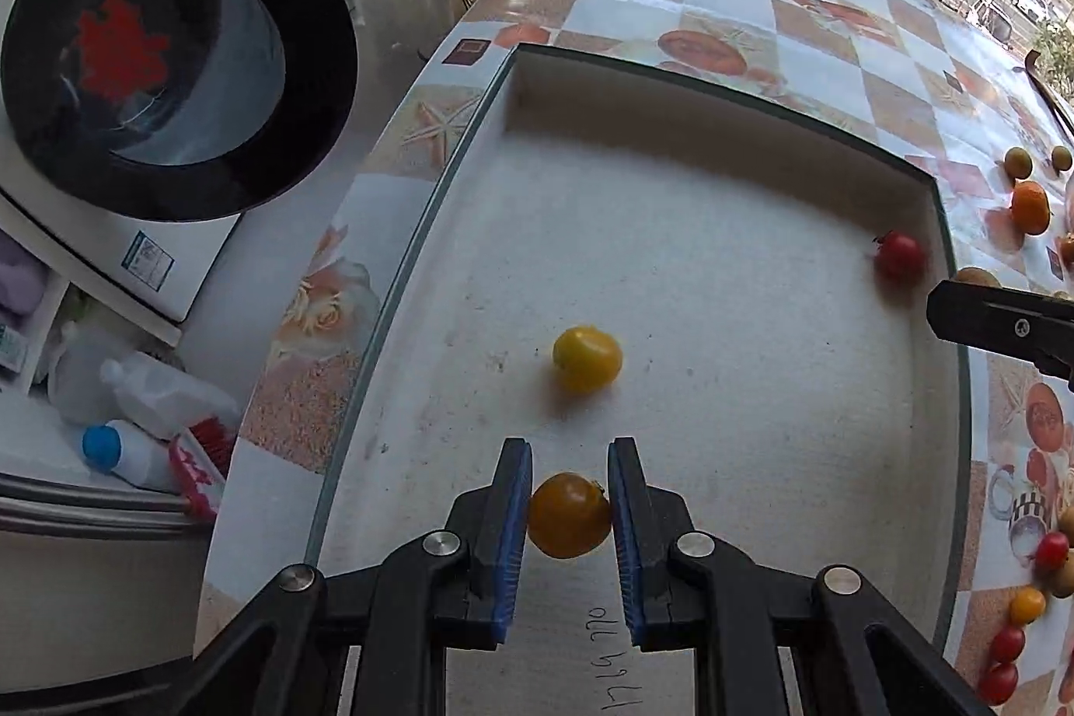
How wide is the small yellow tomato located at (585, 354) from the gripper's point of view? Use centimetres. Digits only.
2.0
I'd like the distance from the camera to the shallow white rectangular tray. Use centimetres. Digits only.
18.9
dist the shallow white rectangular tray located at (706, 224) to the small yellow tomato located at (585, 354)? Use centimetres. Digits only.
8.4
Tell me the distance from the viewpoint to the small yellow tomato located at (585, 354). Use centimetres. Digits only.
14.6
